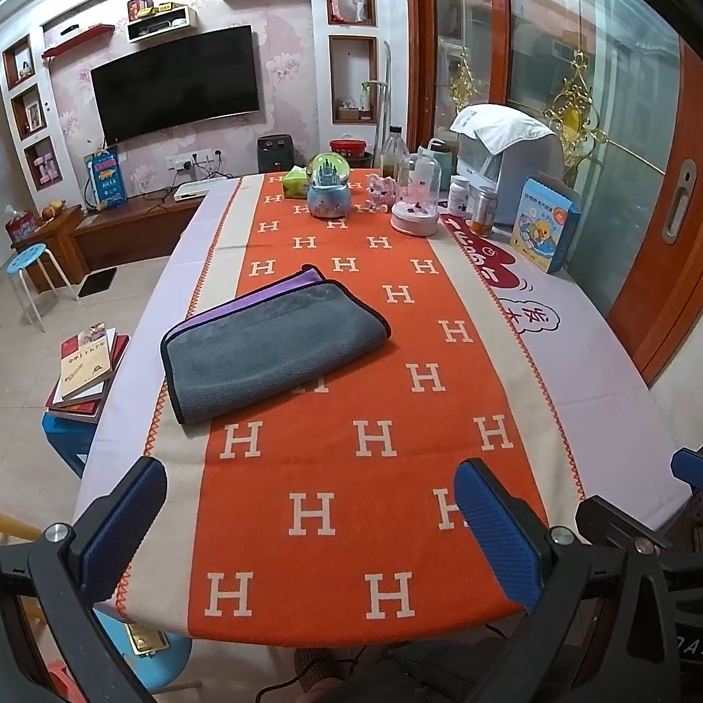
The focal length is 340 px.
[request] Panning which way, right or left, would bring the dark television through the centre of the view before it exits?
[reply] Left.
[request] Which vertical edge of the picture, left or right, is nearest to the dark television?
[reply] Left.
